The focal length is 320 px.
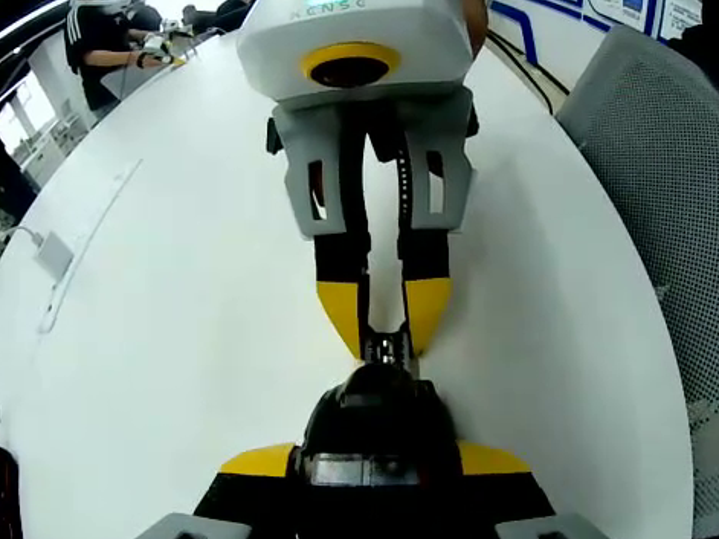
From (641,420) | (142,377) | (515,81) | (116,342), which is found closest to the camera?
(641,420)

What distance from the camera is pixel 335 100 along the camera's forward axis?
0.123 metres

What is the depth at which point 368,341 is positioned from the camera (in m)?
0.171

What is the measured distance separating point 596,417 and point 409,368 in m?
0.117

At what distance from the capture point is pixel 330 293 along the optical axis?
15.5cm

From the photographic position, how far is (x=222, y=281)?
22.9cm

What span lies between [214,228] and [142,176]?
0.241 meters

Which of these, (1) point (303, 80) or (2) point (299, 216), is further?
(2) point (299, 216)

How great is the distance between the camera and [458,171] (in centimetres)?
13.0

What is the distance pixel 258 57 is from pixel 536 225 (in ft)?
0.720

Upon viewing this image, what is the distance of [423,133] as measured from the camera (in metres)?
0.126

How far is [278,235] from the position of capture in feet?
0.807

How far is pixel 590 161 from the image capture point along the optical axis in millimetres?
283

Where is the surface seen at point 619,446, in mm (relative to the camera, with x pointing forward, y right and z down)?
(121, 151, 101)

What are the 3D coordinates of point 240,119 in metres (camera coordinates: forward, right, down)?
(0.404, -0.171, -0.215)

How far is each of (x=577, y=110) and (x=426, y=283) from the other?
31.2cm

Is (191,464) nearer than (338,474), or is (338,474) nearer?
(338,474)
